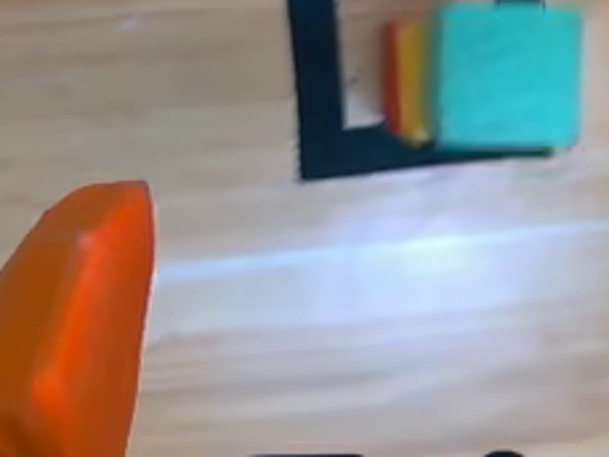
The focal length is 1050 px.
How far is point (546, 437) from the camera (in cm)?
43.2
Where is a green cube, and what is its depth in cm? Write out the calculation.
Pixel: (506, 54)
Opposite edges: (432, 75), (581, 75)
Span in pixels = 581 - 432 = 149 px
Real span ~ 4.3 cm
Depth = focal length * real span / span in pixels = 1050 * 4.3 / 149 = 30.3 cm
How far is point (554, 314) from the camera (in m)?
0.427
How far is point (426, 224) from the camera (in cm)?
41.8
